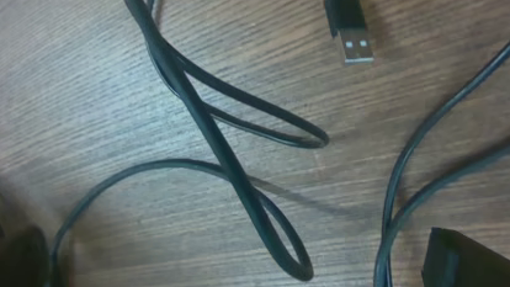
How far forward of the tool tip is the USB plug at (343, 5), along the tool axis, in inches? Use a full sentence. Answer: The forward offset of the USB plug at (343, 5) from the gripper's fingertips along the gripper's axis is 3.5in.
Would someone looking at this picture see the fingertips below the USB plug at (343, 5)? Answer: Yes.
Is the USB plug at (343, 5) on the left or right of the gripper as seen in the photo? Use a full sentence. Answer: The side of the gripper that the USB plug at (343, 5) is on is the right.
